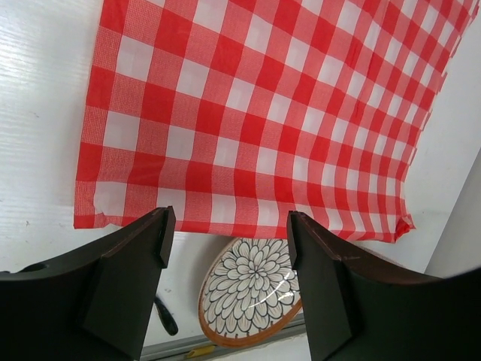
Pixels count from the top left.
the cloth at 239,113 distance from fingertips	20.2 centimeters
